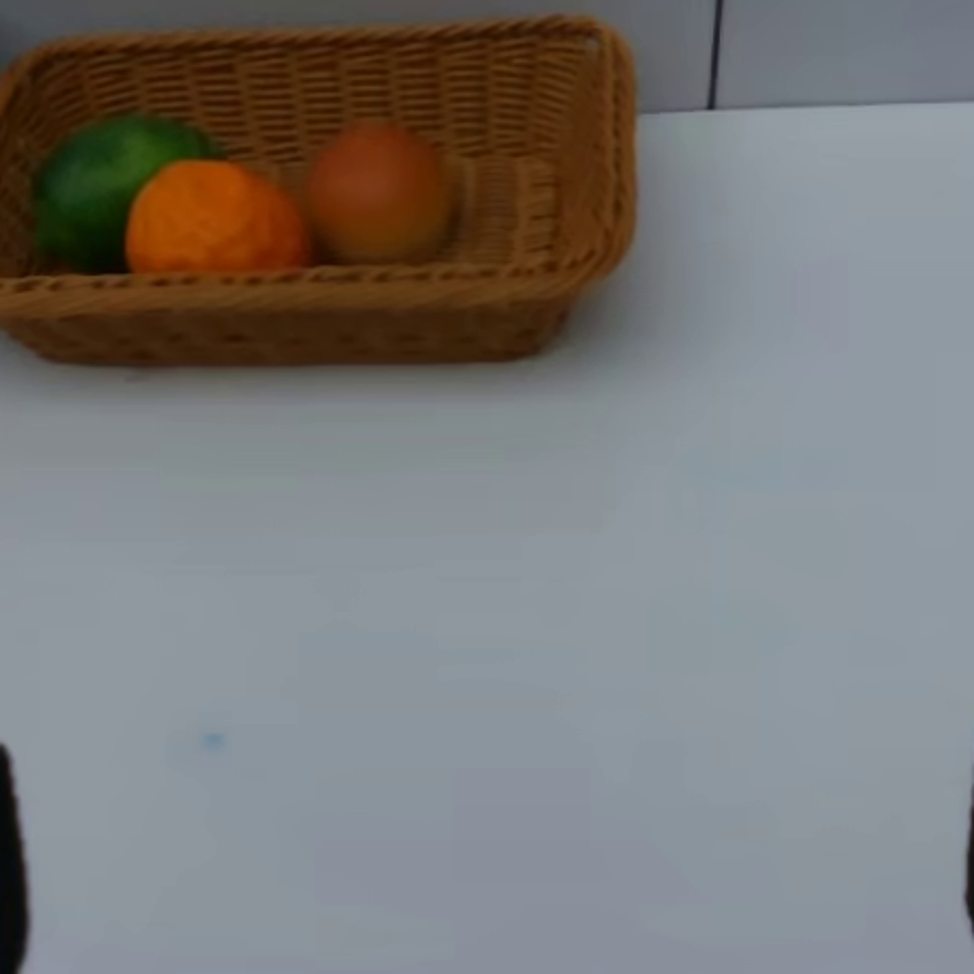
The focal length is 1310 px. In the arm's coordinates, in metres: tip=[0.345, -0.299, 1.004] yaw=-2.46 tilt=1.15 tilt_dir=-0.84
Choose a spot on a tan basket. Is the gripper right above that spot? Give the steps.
Tan basket: pixel (283, 317)
Where the gripper would land: below the picture
Offset right in the picture: about -0.080 m
Offset up in the picture: about 0.333 m
Picture right, in the arm's axes = (cos(yaw), sin(yaw)) = (cos(-2.46), sin(-2.46)) = (-0.777, -0.630)
Picture up, in the arm's axes = (-sin(yaw), cos(yaw)) = (0.630, -0.777)
Move = offset right * picture right + offset up * picture up = -0.080 * (-0.777, -0.630) + 0.333 * (0.630, -0.777) = (0.272, -0.208) m
Target = tip + move = (0.345, -0.299) + (0.272, -0.208) = (0.617, -0.507) m
Distance to move = sqrt(0.272^2 + (-0.208)^2) = 0.342 m
Lined up (within 0.02 m)? 0.342 >= 0.02, so no
